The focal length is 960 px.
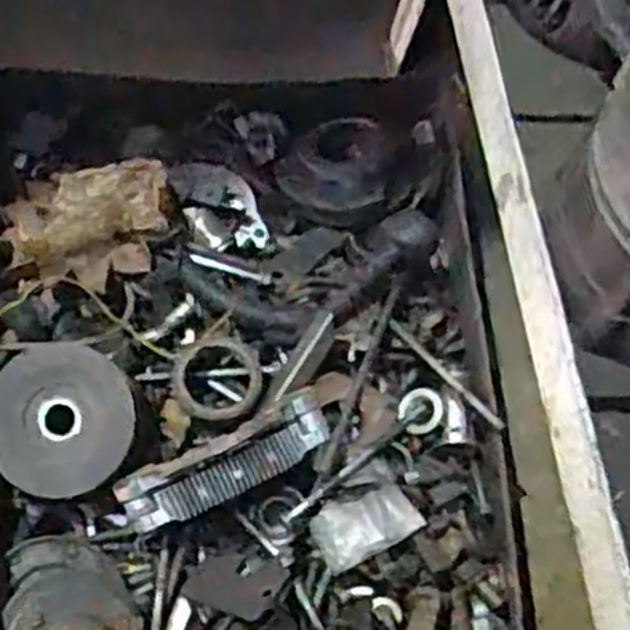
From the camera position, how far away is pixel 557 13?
585 mm

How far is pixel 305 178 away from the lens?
0.61 meters

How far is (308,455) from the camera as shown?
1.644 ft

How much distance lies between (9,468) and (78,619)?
97 mm

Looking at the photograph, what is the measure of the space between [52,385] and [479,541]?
0.802 ft

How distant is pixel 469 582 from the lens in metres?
0.52

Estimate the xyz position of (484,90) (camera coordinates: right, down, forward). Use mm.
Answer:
(99, -131, 598)

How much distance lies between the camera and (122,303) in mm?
556

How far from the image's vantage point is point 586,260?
47.5 centimetres

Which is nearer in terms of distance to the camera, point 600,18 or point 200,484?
point 200,484

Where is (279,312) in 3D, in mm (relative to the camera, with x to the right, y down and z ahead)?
(-22, 0, 568)

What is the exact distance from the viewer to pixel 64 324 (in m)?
0.54

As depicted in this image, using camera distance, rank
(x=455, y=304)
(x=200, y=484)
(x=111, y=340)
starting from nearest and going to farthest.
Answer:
1. (x=200, y=484)
2. (x=111, y=340)
3. (x=455, y=304)

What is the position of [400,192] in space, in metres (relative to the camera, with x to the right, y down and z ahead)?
(0.051, -0.075, 0.614)

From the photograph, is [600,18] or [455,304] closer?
[600,18]

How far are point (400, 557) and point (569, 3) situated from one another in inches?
12.85

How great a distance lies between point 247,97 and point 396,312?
6.58 inches

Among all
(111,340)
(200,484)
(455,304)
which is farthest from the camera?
(455,304)

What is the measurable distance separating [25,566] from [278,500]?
0.14 meters

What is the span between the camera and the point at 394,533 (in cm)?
48.9

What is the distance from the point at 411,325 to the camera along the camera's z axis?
0.60 meters

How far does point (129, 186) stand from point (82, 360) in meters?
0.12

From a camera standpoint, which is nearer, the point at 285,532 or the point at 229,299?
the point at 285,532
